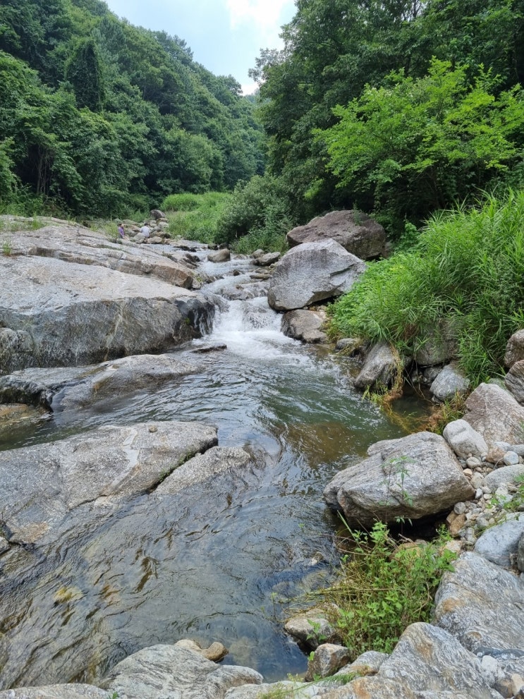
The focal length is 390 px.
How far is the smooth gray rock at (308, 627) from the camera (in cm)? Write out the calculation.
Edge pixels: (284, 631), (327, 616)
Physical span: about 27.3 cm
Span in pixels = sqrt((327 - 284)^2 + (631 - 616)^2) = 46 px
Distance from the camera = focal length * physical span / span in pixels = 390 * 27.3 / 46 = 231.5 cm
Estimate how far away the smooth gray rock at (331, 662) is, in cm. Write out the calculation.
Edge pixels: (305, 675), (351, 659)
Physical span: about 24.7 cm
Span in pixels = sqrt((351 - 305)^2 + (675 - 659)^2) = 49 px
Distance from the camera = focal length * physical span / span in pixels = 390 * 24.7 / 49 = 196.6 cm
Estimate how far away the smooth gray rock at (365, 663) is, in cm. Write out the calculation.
Edge pixels: (336, 674), (388, 654)
Physical span: about 25.0 cm
Span in pixels = sqrt((388 - 336)^2 + (674 - 654)^2) = 56 px
Distance from the camera = focal length * physical span / span in pixels = 390 * 25.0 / 56 = 174.1 cm
